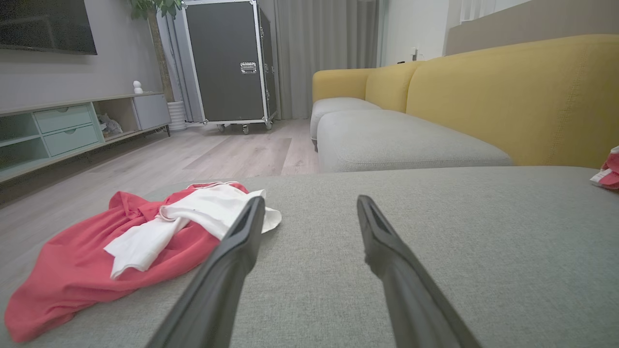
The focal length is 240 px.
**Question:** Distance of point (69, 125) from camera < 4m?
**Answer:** yep

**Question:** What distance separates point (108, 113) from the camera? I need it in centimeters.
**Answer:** I'd say 220.7cm.

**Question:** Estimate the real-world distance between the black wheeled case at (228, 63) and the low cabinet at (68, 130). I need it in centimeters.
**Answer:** Just about 147.3cm.

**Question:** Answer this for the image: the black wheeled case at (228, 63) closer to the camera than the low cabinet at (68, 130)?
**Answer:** nope

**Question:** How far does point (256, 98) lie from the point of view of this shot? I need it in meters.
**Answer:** The depth is 2.546m.

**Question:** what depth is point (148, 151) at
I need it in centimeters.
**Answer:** Approximately 218.2cm.

